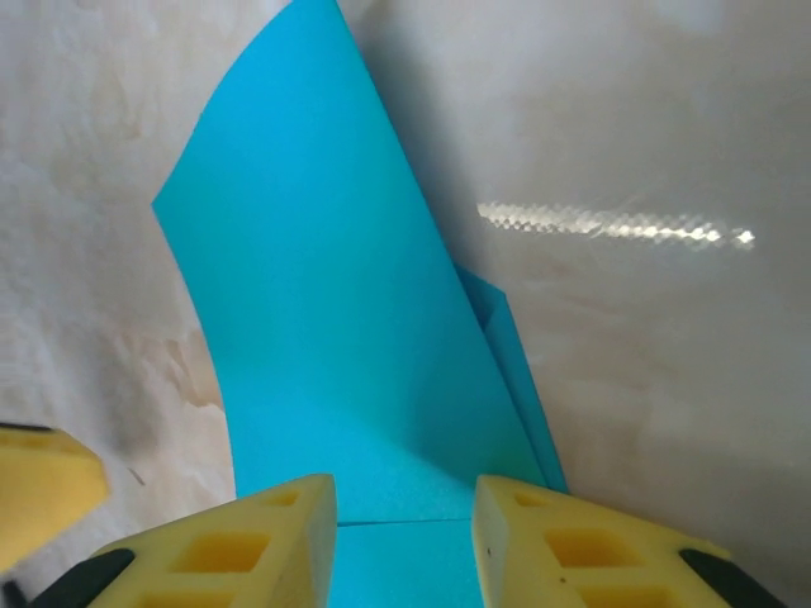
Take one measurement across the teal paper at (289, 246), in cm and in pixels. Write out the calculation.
Real size ~ 10.4 cm
Edges: (221, 84), (405, 519)
Size in pixels = sqrt((405 - 221)**2 + (519 - 84)**2) = 472 px
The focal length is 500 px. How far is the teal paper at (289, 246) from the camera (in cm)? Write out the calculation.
Distance = focal length * real size / size in pixels = 500 * 10.4 / 472 = 11.0 cm
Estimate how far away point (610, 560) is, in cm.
6.9
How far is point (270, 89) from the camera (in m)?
0.103
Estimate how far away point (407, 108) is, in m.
0.088
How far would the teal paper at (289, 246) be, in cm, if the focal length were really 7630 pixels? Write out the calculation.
Distance = focal length * real size / size in pixels = 7630 * 10.4 / 472 = 168.1 cm
